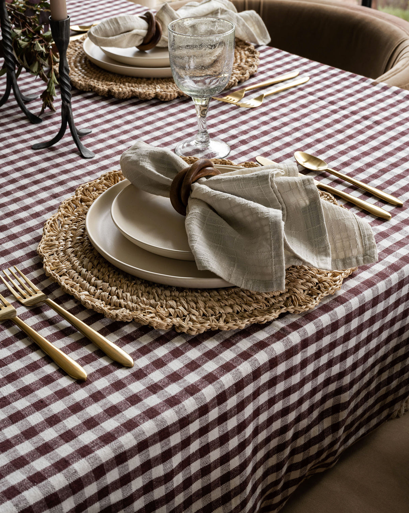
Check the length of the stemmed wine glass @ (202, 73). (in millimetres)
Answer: Around 195 millimetres.
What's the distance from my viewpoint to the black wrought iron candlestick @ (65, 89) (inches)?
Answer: Around 47.2 inches.
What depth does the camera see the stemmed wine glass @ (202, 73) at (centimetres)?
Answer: Around 109.5 centimetres.
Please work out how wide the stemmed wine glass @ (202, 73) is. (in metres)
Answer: Around 0.082 metres.
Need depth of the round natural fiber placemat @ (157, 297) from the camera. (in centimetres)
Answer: Around 87.1 centimetres.
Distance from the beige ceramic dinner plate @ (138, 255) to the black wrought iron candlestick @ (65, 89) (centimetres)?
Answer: Around 40.5 centimetres.
